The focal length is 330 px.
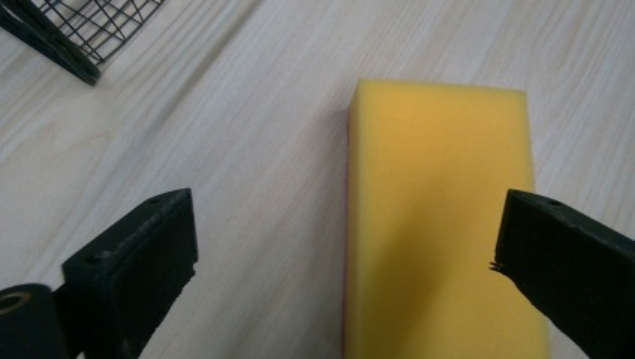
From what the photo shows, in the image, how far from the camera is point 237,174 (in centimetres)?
14.5

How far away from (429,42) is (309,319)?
147mm

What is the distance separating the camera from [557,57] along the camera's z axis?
17.4cm

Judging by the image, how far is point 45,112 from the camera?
0.14 meters

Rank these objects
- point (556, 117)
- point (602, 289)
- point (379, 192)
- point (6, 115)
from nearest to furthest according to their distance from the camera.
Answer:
point (602, 289) → point (379, 192) → point (6, 115) → point (556, 117)

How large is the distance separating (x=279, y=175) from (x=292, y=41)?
0.07 metres

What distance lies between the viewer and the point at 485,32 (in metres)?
0.17

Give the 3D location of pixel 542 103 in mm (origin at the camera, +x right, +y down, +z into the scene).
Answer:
(117, -40, 168)

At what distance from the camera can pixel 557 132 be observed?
16.6cm

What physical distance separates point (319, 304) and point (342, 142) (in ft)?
0.24

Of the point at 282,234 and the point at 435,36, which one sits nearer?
the point at 282,234

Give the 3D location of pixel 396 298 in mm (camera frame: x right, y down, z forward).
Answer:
(27, 41, 113)

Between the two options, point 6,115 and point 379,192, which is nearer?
point 379,192

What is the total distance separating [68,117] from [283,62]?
99 mm

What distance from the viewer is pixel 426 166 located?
0.12 meters

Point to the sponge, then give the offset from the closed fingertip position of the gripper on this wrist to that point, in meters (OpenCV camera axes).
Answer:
(442, 217), offset (0.037, 0.007, 0.006)

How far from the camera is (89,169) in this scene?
139 millimetres

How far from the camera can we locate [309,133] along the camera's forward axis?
0.500 ft
